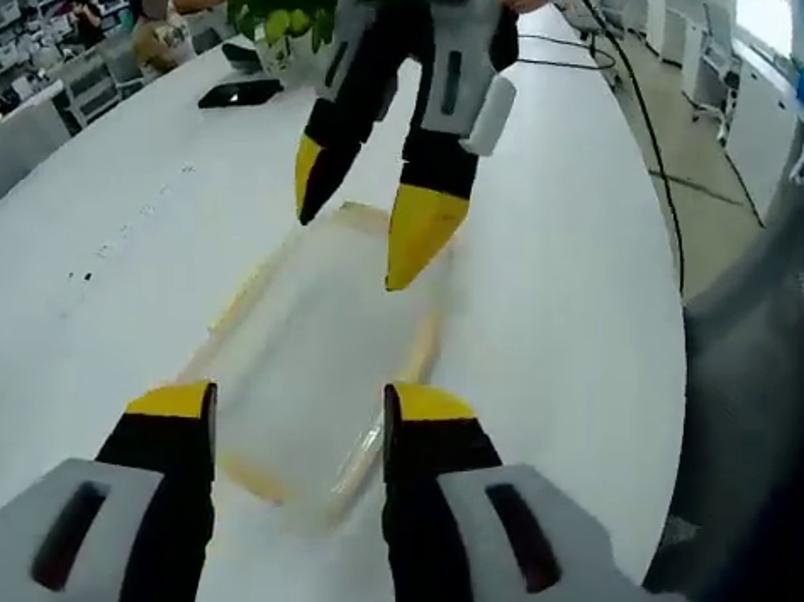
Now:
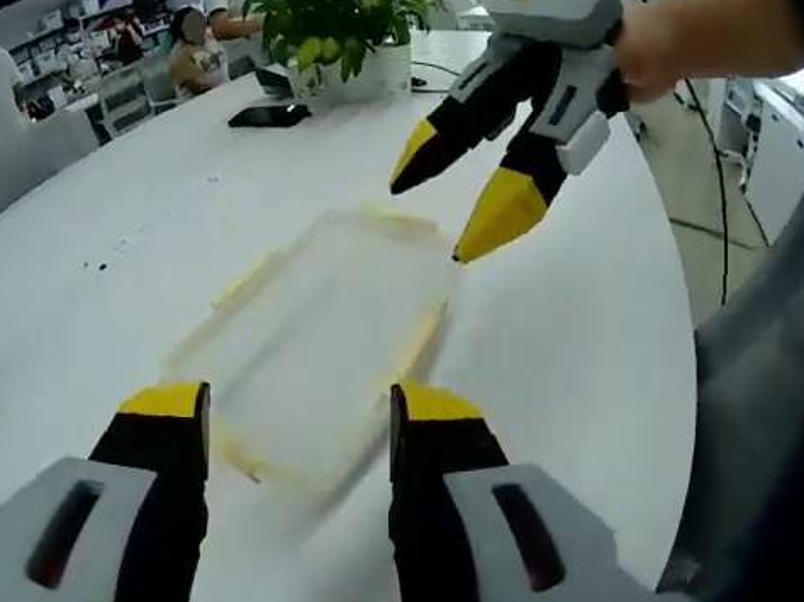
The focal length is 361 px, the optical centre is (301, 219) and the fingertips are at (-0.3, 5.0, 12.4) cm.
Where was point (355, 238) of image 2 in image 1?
[341, 238]
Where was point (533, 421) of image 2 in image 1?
[531, 420]
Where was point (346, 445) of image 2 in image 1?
[353, 461]
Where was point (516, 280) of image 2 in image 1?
[506, 269]
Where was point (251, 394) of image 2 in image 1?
[256, 414]
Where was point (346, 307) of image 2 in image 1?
[341, 313]
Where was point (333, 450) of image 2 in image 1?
[340, 467]
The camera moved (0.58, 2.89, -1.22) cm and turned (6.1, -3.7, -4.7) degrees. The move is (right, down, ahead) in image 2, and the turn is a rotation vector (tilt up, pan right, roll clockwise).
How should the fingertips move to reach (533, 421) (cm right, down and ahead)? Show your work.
Same point in image 1: (531, 420)
Lens distortion: too large to triangulate
Estimated depth ≈ 15.7 cm
Right of the camera ≈ 14.0 cm
Down from the camera ≈ 12.1 cm
Offset = (right, down, depth) - fingertips = (14.0, 12.1, 15.7) - (-0.3, 5.0, 12.4) = (14.3, 7.1, 3.3) cm
If I closed now, would that point be between the fingertips? no
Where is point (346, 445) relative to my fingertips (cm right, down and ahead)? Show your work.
Same point in image 1: (353, 461)
Lens distortion: too large to triangulate
Estimated depth ≈ 18.0 cm
Right of the camera ≈ 2.7 cm
Down from the camera ≈ 13.2 cm
Offset = (right, down, depth) - fingertips = (2.7, 13.2, 18.0) - (-0.3, 5.0, 12.4) = (3.0, 8.2, 5.6) cm
If I closed now, would that point be between the fingertips? no
